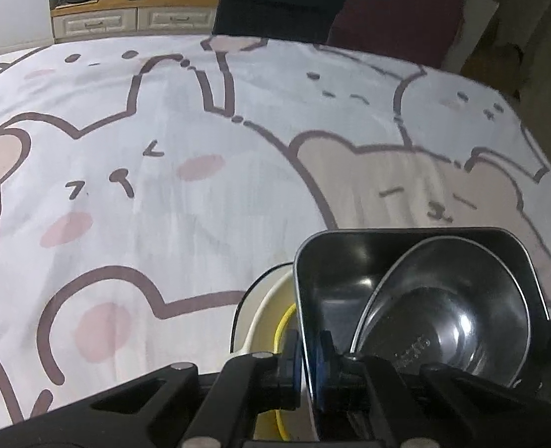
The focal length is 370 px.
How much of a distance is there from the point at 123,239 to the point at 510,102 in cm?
296.3

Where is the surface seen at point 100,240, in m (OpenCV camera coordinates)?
(-0.150, 0.012, 0.291)

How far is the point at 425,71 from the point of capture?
0.577 m

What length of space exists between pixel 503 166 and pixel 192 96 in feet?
1.434

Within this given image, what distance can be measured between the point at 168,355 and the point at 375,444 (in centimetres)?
22.1

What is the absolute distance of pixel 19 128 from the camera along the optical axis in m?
0.348

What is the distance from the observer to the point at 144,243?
0.297 meters

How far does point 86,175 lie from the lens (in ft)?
1.068

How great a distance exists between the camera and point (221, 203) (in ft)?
1.098

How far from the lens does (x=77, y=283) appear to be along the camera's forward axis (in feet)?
0.871

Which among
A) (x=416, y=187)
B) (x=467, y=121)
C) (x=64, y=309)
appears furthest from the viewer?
(x=467, y=121)

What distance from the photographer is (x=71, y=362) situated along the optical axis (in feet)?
0.754

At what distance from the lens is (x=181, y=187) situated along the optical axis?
0.337m

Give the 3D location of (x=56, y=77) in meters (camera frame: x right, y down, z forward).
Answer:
(-0.295, -0.200, 0.407)

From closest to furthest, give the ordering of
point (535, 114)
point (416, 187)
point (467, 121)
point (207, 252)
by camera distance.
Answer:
point (207, 252)
point (416, 187)
point (467, 121)
point (535, 114)

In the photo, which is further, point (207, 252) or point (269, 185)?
point (269, 185)

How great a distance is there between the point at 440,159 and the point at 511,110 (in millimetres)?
312

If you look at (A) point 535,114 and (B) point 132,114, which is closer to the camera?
(B) point 132,114

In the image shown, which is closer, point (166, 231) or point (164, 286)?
point (164, 286)

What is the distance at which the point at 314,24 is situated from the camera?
106.7 centimetres

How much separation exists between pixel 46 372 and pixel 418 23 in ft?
7.117

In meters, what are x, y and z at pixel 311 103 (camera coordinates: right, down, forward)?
(0.043, -0.151, 0.448)

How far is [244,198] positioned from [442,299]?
215 mm
